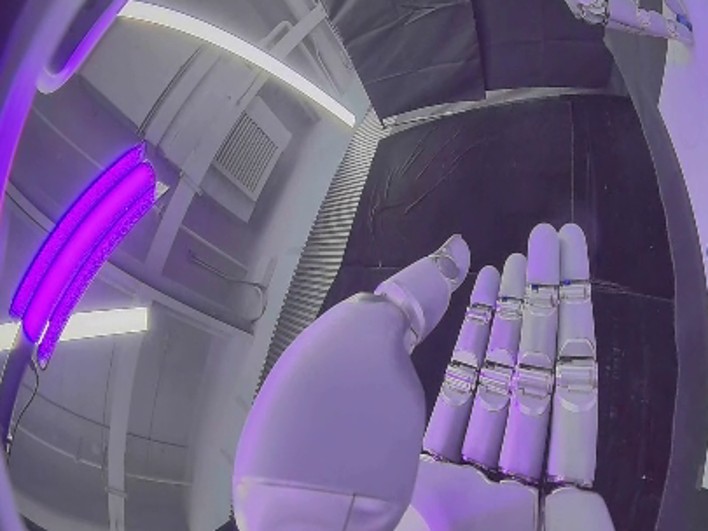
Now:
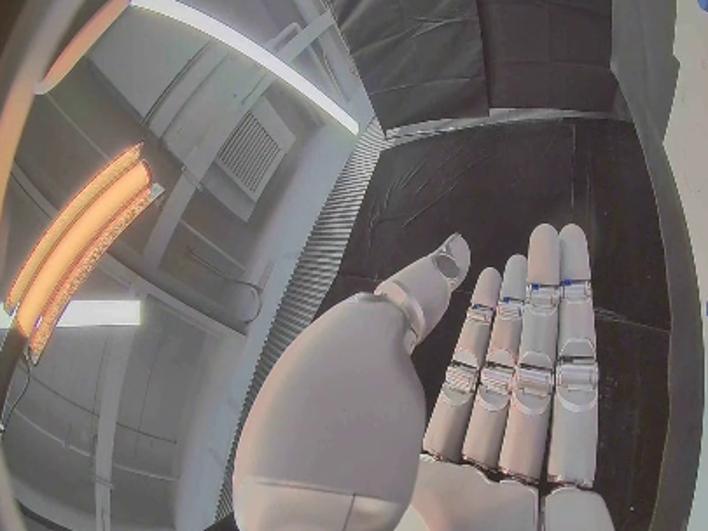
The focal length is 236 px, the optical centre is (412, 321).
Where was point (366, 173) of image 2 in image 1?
[364, 164]
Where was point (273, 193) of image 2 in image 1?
[272, 191]
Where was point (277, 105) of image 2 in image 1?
[271, 103]
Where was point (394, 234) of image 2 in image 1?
[396, 222]
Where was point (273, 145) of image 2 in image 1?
[270, 144]
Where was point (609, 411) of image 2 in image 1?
[617, 382]
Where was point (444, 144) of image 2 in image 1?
[442, 128]
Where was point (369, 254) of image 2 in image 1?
[372, 243]
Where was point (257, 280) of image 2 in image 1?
[261, 278]
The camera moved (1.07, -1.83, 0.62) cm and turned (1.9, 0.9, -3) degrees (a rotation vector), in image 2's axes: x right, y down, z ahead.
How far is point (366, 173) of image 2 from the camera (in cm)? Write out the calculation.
Same point in image 1: (364, 164)
Lens distortion: too large to triangulate
Depth ≈ 144.0 cm
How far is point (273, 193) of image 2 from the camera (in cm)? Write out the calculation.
Same point in image 1: (272, 191)
Lens distortion: too large to triangulate
Depth ≈ 170.8 cm
